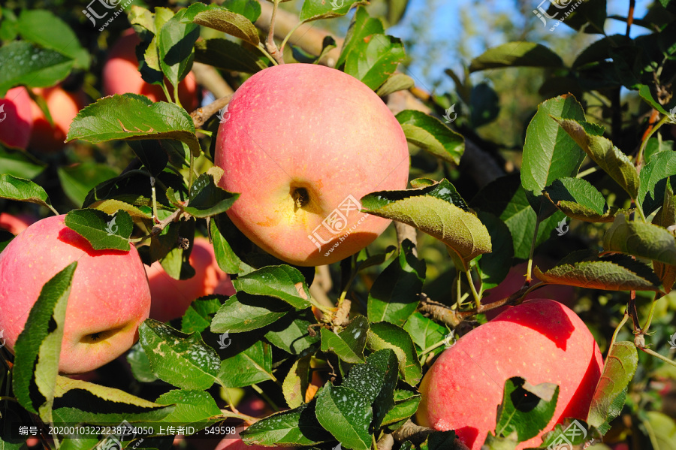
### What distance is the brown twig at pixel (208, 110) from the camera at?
I'd say 33.9 cm.

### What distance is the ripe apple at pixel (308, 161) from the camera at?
I'd say 27.1 cm.

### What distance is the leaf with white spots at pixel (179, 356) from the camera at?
I'd say 29.1 cm.

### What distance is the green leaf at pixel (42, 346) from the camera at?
I'd say 24.4 cm.

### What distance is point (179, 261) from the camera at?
I'd say 34.4 cm.

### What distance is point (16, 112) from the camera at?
I'd say 47.7 cm.

